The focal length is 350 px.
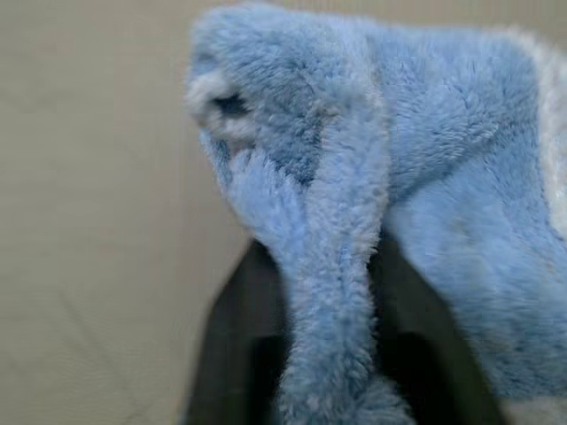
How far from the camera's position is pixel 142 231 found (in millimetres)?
111

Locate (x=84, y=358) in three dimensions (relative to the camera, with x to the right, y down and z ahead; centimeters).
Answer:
(-5.3, 4.0, 9.6)

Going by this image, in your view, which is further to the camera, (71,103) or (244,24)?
(71,103)

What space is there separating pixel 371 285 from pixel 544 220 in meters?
0.06

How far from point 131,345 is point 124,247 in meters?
0.03

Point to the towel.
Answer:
[332, 293]

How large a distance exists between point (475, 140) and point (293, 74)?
5.2 cm

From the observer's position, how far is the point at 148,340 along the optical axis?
10.1 centimetres

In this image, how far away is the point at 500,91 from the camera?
0.292ft

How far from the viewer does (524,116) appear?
0.09m

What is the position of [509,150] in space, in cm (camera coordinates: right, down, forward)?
(6.1, -1.6, 9.2)

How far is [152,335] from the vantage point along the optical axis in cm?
10.2

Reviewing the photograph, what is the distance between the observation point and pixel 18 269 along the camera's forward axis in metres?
0.10

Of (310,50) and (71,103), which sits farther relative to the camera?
(71,103)

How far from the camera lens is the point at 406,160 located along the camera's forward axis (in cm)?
8.5

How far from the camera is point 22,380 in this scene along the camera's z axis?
90mm

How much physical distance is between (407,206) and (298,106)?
3.7cm
